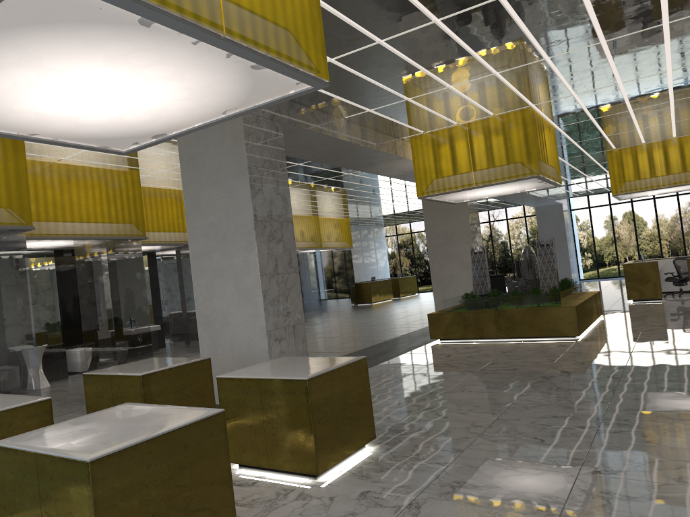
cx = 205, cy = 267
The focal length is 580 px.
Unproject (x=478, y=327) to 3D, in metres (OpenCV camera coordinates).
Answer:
(7.46, 1.65, 15.69)

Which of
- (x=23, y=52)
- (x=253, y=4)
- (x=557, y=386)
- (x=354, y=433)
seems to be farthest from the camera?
(x=557, y=386)

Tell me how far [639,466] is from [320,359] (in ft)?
11.3

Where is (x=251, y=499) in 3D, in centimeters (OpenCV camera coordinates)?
(47, 242, 599)

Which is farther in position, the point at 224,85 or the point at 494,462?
the point at 494,462

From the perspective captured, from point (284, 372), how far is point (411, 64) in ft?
22.3

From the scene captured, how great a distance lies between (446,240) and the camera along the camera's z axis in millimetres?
21492

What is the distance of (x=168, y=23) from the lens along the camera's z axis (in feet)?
13.3

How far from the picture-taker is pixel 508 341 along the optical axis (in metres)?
15.2

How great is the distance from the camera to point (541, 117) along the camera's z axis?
15.4 m

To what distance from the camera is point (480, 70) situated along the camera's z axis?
1119 centimetres

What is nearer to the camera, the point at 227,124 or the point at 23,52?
the point at 23,52

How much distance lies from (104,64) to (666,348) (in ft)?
42.9

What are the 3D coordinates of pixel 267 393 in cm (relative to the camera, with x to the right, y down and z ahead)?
(70, 145, 660)

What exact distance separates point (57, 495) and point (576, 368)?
10478 millimetres

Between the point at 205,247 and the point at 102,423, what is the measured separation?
6344 mm

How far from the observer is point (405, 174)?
64.0 ft

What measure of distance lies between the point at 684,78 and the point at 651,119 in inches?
187

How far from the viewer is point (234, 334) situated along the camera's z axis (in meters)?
10.7

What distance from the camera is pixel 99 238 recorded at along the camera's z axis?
610 inches

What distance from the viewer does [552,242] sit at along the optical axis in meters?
16.8

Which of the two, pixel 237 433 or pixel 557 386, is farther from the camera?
pixel 557 386

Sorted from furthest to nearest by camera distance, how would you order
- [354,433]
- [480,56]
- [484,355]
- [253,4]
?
[484,355], [480,56], [354,433], [253,4]
